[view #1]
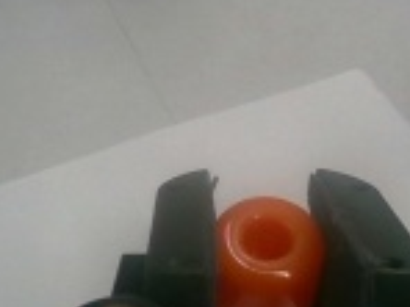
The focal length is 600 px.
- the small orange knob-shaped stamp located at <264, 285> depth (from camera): 7.8 centimeters
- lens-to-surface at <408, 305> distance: 6.7 centimeters
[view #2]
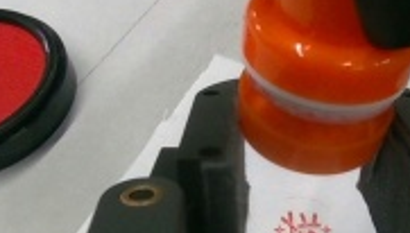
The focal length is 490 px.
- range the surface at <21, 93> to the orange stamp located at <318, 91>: 13.0 centimeters
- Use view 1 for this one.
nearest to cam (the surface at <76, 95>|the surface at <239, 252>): the surface at <239, 252>
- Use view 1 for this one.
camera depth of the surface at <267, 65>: 16.8 centimeters
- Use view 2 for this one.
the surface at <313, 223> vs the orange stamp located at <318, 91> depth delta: 7.4 centimeters
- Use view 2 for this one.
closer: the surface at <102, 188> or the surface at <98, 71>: the surface at <102, 188>
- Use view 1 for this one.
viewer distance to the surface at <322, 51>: 17.0 centimeters
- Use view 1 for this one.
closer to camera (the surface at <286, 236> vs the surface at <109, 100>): the surface at <286, 236>
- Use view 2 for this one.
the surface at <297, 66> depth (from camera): 7.0 centimeters
